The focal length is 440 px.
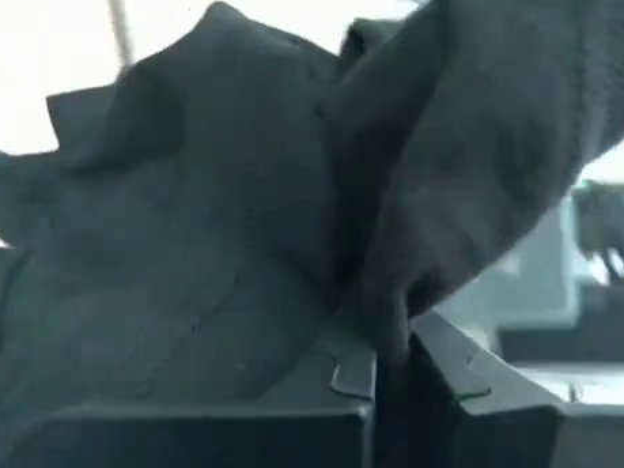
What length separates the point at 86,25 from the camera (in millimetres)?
423

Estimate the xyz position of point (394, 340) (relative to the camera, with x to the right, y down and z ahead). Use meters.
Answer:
(0.015, 0.019, 0.079)

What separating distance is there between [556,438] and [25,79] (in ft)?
1.50

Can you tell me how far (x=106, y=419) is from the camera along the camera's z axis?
0.115 ft

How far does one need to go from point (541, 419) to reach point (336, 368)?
0.03 m

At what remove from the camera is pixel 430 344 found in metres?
0.07

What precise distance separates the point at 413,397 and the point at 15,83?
0.43 metres

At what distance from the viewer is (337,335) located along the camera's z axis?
7.6 cm

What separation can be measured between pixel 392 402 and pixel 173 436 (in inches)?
2.03

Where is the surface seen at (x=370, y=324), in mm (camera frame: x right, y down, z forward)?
(11, 16, 79)

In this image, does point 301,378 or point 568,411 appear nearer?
point 568,411

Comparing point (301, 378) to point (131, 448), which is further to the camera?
point (301, 378)

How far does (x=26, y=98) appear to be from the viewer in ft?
1.26

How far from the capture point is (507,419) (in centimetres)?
4.5

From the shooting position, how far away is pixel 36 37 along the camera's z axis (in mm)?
390

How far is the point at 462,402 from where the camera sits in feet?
0.18

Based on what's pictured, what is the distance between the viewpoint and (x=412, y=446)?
3.13 inches

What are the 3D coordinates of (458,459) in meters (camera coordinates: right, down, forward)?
(0.020, 0.031, 0.059)

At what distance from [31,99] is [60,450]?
1.417 ft
